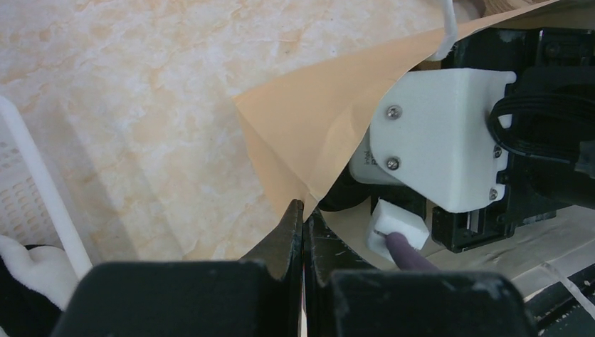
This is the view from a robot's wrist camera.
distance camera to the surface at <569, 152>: 12.0 cm
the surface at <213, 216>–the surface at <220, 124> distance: 12.0 cm
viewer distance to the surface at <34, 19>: 43.3 cm
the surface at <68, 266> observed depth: 26.6 cm
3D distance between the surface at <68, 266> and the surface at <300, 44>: 37.6 cm
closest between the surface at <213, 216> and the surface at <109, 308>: The surface at <109, 308>
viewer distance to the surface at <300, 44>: 44.3 cm
